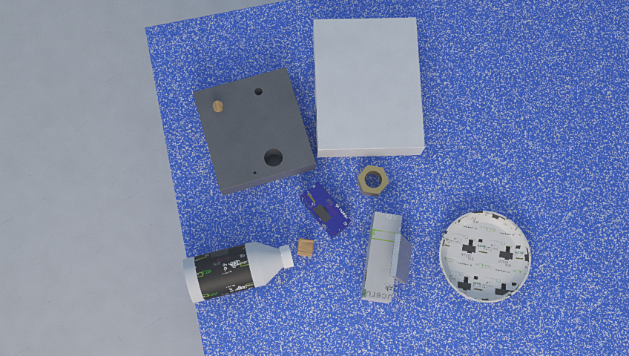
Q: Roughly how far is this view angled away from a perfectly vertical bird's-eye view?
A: 13 degrees.
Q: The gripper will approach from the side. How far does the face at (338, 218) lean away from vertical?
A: 90 degrees.
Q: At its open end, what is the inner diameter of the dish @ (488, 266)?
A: 4.7 inches.
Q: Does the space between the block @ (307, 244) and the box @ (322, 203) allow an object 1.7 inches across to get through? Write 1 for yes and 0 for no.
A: 0
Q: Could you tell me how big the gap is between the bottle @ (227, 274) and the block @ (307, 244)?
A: 0.3 inches.
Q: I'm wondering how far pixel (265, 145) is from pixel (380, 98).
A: 6.8 inches.
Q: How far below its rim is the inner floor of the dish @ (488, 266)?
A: 0.6 inches.
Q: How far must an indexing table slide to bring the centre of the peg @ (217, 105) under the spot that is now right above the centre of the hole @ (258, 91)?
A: 2.4 inches.
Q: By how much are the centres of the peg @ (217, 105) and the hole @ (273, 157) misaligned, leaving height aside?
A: 4.2 inches.
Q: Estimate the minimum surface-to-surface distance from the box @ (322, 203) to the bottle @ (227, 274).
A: 2.1 inches.
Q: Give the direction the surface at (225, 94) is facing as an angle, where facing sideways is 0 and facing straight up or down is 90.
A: 90 degrees.
